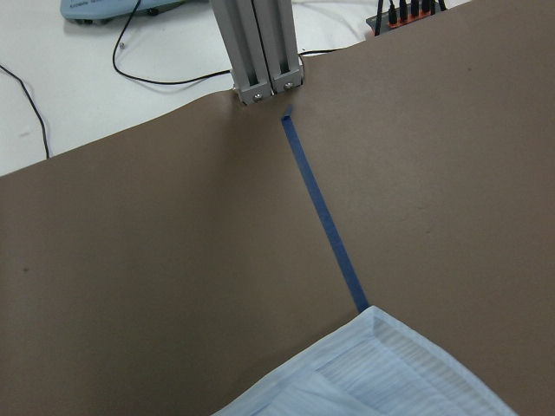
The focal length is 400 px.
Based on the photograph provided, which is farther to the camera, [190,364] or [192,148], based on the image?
[192,148]

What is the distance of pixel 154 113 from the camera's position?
1.831ft

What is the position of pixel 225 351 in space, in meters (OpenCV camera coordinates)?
(-0.043, 0.115, 0.319)

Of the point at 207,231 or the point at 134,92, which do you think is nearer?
the point at 207,231

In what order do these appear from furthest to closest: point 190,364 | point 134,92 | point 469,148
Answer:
1. point 134,92
2. point 469,148
3. point 190,364

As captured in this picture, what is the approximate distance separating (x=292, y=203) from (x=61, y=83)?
0.46 m

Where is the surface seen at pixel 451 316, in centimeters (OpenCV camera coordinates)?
(13.2, 8.4, 30.6)

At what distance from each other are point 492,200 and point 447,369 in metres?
0.14

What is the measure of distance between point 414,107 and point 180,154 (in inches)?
9.08

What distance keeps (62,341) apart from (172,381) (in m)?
0.11

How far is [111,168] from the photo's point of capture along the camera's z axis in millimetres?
403

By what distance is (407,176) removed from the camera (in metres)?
0.35

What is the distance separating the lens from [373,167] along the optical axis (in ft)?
1.19

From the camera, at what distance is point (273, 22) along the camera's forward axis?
13.01 inches

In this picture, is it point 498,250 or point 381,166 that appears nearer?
point 498,250

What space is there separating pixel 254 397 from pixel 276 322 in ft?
0.18

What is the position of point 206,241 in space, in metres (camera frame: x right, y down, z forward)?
(-0.064, 0.031, 0.358)

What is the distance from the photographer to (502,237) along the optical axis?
323 mm

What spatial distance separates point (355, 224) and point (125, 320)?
212 mm

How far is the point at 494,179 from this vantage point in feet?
1.12

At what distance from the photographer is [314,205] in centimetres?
35.7

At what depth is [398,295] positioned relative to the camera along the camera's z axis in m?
0.32

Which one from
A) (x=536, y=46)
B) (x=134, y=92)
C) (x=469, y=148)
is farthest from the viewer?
(x=134, y=92)
